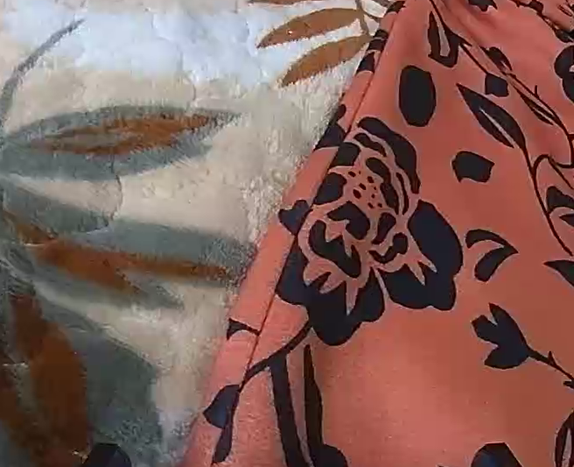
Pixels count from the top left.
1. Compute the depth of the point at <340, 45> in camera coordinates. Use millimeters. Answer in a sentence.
The point at <340, 45> appears at a camera distance of 195 mm.
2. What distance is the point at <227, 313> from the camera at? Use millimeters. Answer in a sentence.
Seen from the camera, the point at <227, 313> lies at a depth of 137 mm.
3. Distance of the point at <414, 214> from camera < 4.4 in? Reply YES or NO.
NO
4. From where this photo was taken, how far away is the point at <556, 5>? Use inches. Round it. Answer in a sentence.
The point at <556, 5> appears at a camera distance of 11 in.
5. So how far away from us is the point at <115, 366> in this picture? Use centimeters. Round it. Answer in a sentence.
Measured from the camera, the point at <115, 366> is 13 cm away.
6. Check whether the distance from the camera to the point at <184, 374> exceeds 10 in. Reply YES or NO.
NO
